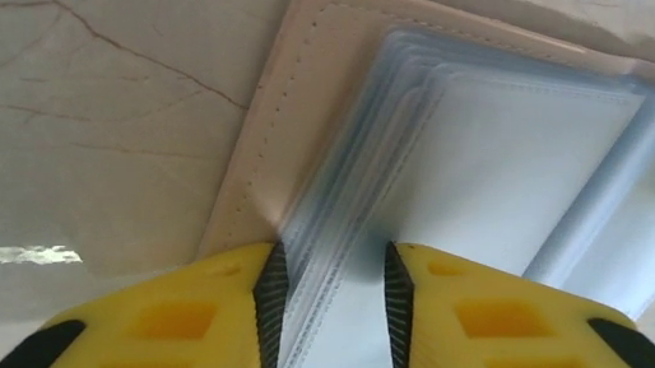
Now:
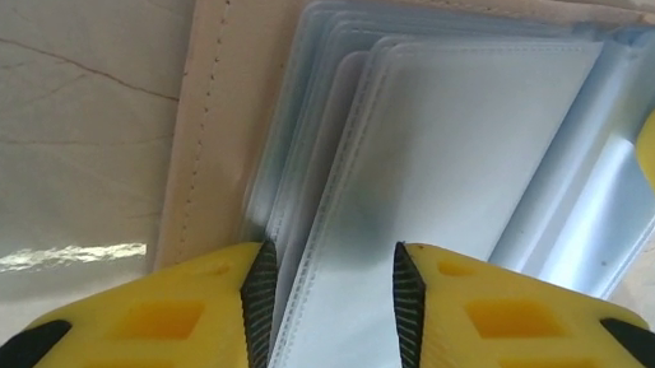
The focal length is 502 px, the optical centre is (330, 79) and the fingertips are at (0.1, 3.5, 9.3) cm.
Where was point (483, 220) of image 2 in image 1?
[507, 257]
